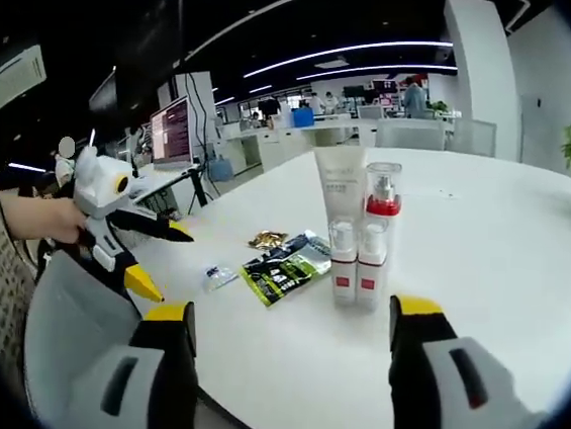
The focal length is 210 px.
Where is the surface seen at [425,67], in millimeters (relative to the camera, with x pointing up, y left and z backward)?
(3694, -3528, -3507)

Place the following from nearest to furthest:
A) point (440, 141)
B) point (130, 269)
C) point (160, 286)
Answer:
point (130, 269), point (160, 286), point (440, 141)

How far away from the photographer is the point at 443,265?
259 millimetres

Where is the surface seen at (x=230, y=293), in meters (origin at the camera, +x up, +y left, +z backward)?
(-0.124, 0.085, -0.308)

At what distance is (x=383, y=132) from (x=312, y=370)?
49.86 inches

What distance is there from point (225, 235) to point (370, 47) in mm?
5015

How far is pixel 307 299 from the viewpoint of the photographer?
0.275 m

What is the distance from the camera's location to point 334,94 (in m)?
4.820

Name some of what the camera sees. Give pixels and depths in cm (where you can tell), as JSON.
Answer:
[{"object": "red collar", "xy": [383, 206], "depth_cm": 20.8}, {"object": "gold foil packet", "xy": [267, 239], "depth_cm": 43.1}, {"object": "small clear packet", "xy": [215, 277]}, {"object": "tall white tube", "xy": [342, 181], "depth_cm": 22.9}, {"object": "green-and-black packet", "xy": [279, 274], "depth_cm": 32.5}]

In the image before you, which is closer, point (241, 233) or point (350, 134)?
point (241, 233)

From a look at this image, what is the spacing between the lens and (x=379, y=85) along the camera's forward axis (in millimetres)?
3826

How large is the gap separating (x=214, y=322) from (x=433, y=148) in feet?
4.098

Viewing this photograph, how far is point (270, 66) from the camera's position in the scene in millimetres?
4180

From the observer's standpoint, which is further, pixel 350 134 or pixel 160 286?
pixel 350 134

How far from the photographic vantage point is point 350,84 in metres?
4.613

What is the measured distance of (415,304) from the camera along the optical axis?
0.257 feet

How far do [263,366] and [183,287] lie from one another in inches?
8.41

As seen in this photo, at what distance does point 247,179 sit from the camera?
347.7cm
